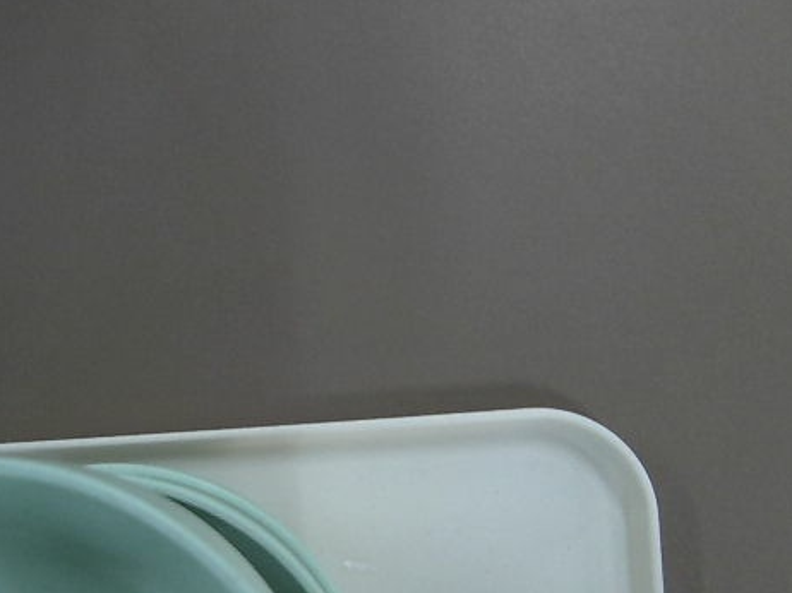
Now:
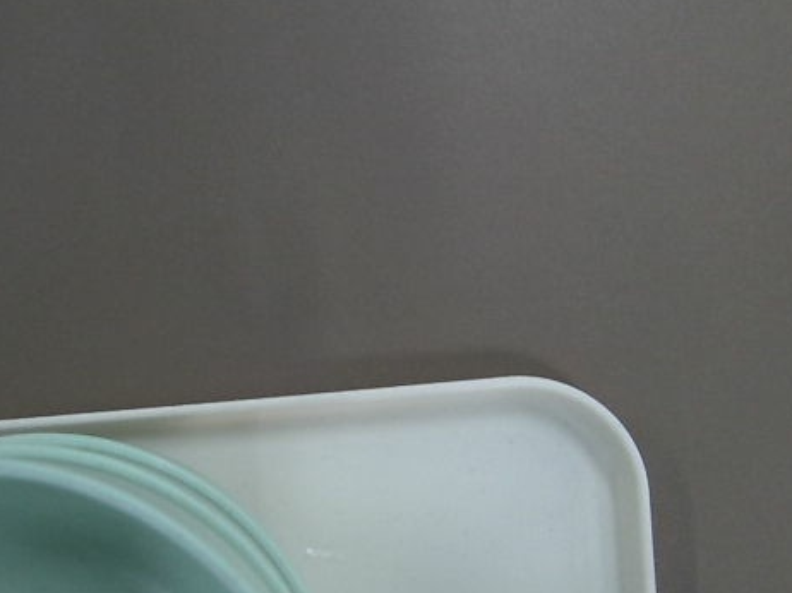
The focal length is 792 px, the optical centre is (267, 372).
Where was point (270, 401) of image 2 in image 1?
[309, 428]
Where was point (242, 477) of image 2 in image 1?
[283, 496]
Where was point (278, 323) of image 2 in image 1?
[317, 355]
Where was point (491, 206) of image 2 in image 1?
[513, 251]
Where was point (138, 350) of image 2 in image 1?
[188, 379]
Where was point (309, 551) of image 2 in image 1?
[344, 565]
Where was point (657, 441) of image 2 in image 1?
[667, 468]
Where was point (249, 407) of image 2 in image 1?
[290, 432]
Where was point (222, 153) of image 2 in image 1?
[266, 201]
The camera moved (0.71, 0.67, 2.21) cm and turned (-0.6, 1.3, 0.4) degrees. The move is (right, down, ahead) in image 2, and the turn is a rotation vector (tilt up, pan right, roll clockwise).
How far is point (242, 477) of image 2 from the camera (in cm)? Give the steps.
Match in image 1: (283, 496)
Lens distortion: small
Without the rotation = (283, 496) rotated by (0.6, -1.3, -0.4) degrees = (266, 487)
Shift in x = 266 - 242 = 24 px
Pixels from centre = 266 - 267 = -1 px
Depth = (focal length × move right - pixels from centre × move ahead) / shift = (792 × 0.71 - (-1) × 2.21) / 24 = (562.32 - (-2.21)) / 24 = 564.53 / 24 = 23.5 cm
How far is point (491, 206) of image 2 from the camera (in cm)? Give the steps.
Match in image 1: (513, 251)
Lens distortion: small
Without the rotation = (513, 251) rotated by (0.6, -1.3, -0.4) degrees = (493, 242)
Shift in y = 242 - 206 = 36 px
Pixels from centre = 242 - 372 = -130 px
Depth = (focal length × move down - pixels from centre × move ahead) / shift = (792 × 0.67 - (-130) × 2.21) / 36 = (530.64 - (-287.3)) / 36 = 817.94 / 36 = 22.7 cm
